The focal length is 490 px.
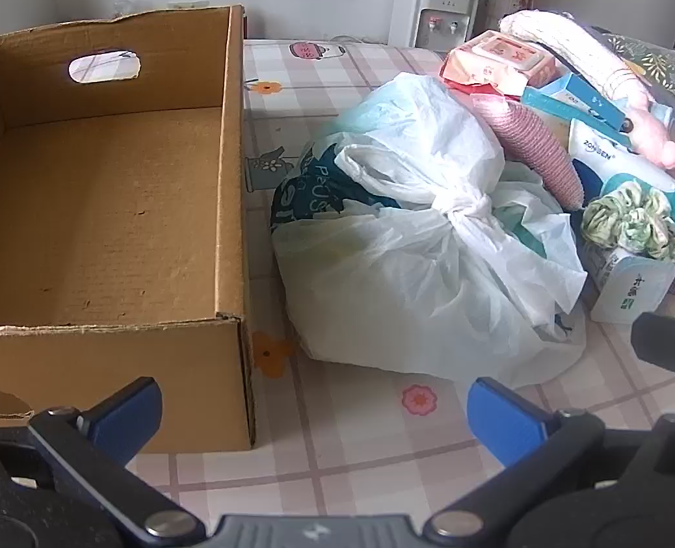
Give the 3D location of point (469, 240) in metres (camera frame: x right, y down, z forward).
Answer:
(0.072, -0.018, 0.260)

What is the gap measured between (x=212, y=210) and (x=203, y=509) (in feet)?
0.768

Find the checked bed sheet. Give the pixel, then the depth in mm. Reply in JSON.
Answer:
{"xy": [363, 450], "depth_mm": 252}

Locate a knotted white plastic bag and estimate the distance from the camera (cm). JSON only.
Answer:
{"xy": [415, 255], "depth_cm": 25.3}

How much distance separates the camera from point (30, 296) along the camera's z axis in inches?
11.86

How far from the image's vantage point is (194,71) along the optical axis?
1.477 feet

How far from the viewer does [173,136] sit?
17.55 inches

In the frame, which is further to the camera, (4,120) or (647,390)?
(4,120)

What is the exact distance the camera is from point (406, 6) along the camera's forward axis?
170.7cm

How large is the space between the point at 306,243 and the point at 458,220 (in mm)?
87

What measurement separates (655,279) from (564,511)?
1.042ft

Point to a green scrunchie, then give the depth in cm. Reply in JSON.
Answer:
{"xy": [636, 219], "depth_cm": 30.5}

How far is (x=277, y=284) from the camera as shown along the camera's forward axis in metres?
0.323

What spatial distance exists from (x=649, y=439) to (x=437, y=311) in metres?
0.170

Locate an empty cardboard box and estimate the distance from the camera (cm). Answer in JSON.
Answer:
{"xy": [64, 216], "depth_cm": 35.9}

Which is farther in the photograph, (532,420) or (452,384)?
(452,384)

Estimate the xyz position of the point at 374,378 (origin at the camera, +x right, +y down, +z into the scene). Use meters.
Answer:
(0.022, 0.062, 0.283)

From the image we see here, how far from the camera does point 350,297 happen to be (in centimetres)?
25.5

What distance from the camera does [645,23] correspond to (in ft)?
5.916

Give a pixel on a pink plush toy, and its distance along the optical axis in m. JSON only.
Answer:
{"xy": [649, 138], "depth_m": 0.386}

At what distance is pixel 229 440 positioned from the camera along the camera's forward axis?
23.2 cm

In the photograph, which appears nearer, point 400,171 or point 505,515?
point 505,515
